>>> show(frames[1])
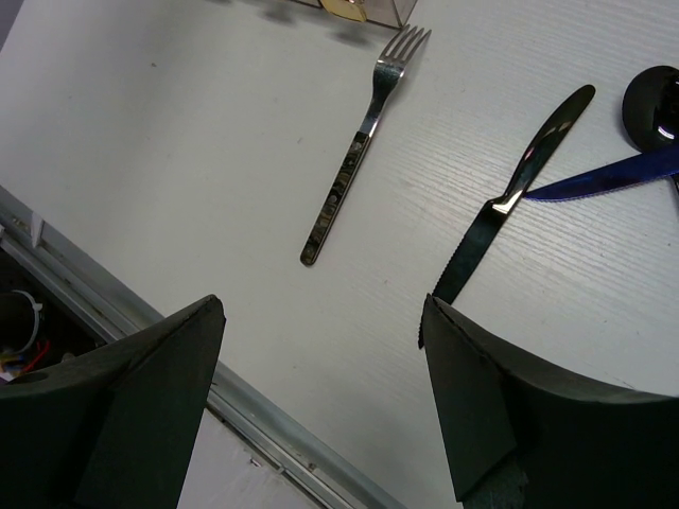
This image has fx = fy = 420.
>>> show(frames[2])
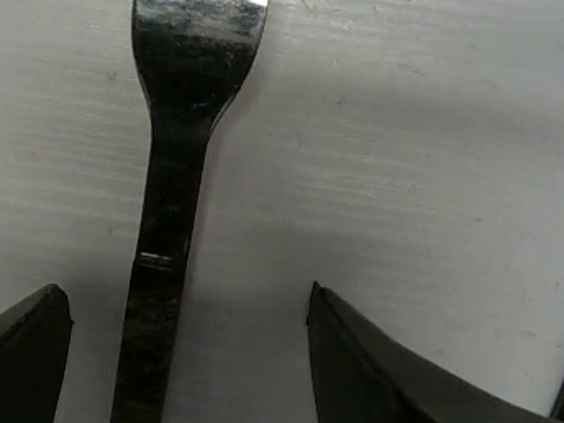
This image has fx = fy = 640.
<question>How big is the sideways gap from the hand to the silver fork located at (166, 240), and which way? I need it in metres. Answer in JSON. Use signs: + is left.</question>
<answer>{"left_m": 0.004}</answer>
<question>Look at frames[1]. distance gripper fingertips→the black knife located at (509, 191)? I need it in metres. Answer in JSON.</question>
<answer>{"answer_m": 0.205}</answer>
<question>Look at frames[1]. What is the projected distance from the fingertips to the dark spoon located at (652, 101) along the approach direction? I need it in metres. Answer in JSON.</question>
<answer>{"answer_m": 0.159}</answer>
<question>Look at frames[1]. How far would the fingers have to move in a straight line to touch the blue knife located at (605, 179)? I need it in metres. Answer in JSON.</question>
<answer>{"answer_m": 0.235}</answer>
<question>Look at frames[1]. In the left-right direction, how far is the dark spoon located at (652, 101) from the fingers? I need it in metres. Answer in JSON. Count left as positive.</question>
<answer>{"left_m": -0.201}</answer>
